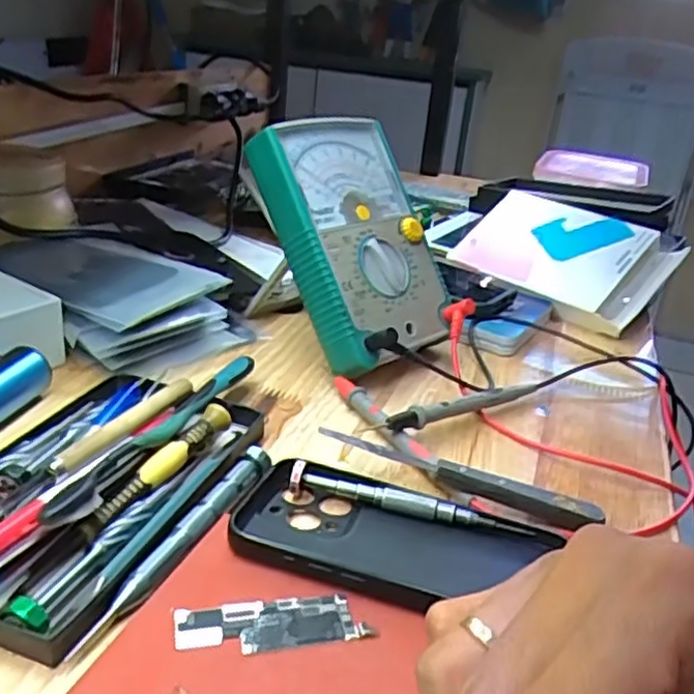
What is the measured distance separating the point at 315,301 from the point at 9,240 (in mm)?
266

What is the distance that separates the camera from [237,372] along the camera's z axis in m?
0.42

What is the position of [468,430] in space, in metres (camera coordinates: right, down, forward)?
(0.073, 0.050, 0.428)

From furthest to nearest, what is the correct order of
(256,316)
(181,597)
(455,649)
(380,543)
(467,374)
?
(256,316) → (467,374) → (380,543) → (181,597) → (455,649)

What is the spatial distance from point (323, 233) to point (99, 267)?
0.549 feet

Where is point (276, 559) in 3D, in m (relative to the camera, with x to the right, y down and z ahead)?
(-0.029, 0.088, 0.295)

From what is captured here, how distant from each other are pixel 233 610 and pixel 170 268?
28.0cm

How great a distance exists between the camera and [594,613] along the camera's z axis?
0.543 ft

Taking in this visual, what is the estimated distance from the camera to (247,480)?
34.4 cm

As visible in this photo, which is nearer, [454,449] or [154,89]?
[454,449]

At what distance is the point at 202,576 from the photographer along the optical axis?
0.960 ft

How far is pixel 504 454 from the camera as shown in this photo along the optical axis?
40.9cm

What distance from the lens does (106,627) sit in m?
0.27

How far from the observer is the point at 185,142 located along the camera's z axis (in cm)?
94.8

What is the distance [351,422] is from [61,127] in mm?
474

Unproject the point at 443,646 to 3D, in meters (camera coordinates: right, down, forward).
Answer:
(0.026, 0.081, 0.192)

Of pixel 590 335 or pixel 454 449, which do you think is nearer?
pixel 454 449

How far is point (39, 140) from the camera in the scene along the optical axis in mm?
710

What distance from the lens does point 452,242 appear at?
725 mm

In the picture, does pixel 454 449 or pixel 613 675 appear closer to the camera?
pixel 613 675

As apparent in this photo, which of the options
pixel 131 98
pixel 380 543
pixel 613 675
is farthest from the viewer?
pixel 131 98

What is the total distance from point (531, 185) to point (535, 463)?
45.7 centimetres

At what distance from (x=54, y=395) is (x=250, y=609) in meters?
0.21
